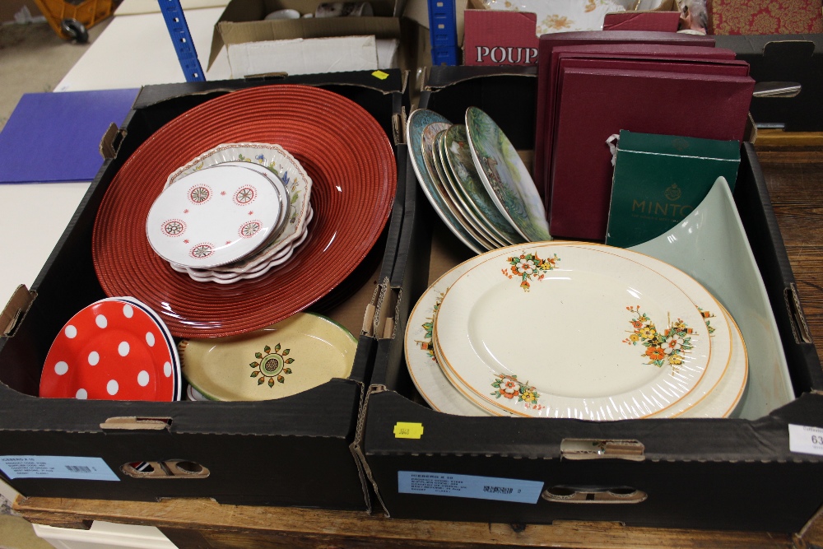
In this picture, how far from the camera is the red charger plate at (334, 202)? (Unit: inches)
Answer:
42.6 inches.
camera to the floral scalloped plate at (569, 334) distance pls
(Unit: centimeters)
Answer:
90.2 centimeters.
